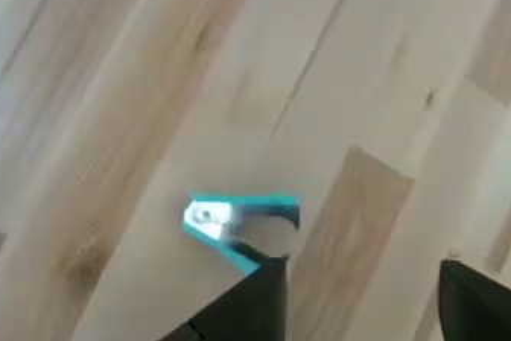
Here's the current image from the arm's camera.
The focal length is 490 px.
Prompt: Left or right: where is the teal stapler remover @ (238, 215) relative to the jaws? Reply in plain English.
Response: Relative to the gripper, the teal stapler remover @ (238, 215) is on the left.

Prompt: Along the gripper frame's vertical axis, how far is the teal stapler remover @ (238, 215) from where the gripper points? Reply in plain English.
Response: The TCP, moving up or down in the end effector's frame to center on the teal stapler remover @ (238, 215), needs to go 3.6 centimeters down.

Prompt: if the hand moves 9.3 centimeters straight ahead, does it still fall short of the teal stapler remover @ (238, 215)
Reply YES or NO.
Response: YES.

